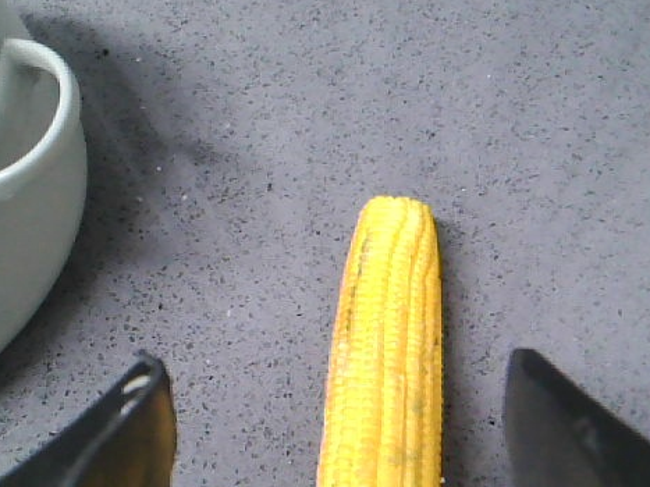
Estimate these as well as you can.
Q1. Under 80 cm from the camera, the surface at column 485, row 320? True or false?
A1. true

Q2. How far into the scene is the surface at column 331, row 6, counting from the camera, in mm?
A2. Its depth is about 442 mm.

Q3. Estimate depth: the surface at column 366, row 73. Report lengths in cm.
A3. Approximately 41.6 cm.

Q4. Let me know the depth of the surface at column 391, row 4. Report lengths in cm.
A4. I'd say 43.9 cm.

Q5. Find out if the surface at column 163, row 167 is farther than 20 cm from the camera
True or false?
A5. true

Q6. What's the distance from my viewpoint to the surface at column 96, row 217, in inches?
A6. I'd estimate 15.0 in.

